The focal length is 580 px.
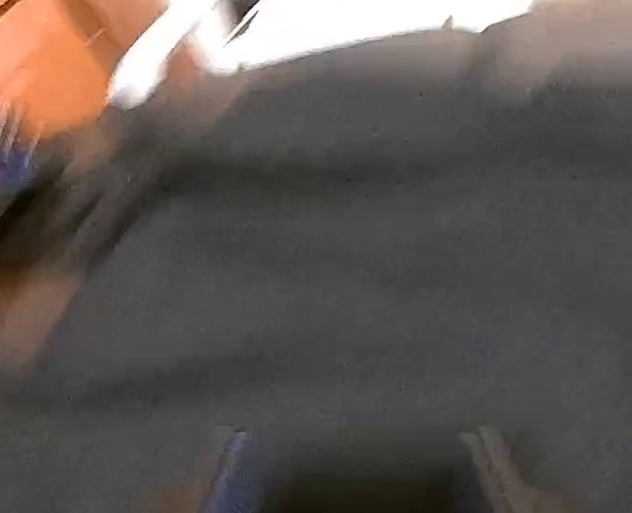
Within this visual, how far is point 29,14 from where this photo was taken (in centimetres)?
109.4

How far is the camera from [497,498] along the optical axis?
0.283 ft

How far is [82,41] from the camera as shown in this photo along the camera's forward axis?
121.6 centimetres

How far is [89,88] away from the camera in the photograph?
1239 mm

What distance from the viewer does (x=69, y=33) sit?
1.185 metres
